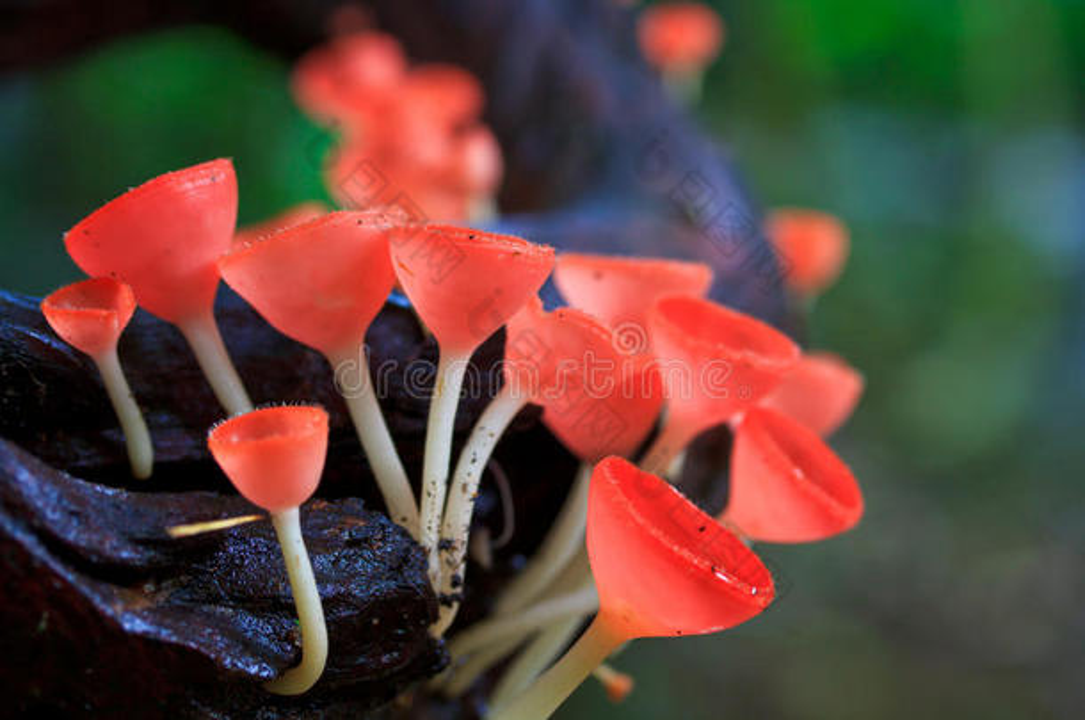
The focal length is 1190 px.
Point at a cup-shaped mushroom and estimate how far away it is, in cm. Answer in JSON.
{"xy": [333, 315], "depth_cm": 16.1}
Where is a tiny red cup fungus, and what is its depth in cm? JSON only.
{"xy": [458, 324], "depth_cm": 15.9}
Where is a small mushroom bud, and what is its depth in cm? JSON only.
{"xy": [280, 491], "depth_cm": 14.1}
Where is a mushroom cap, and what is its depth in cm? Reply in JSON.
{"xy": [666, 559], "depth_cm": 14.4}
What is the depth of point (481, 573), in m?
0.20
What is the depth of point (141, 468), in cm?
16.9
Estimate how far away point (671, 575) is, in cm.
14.5
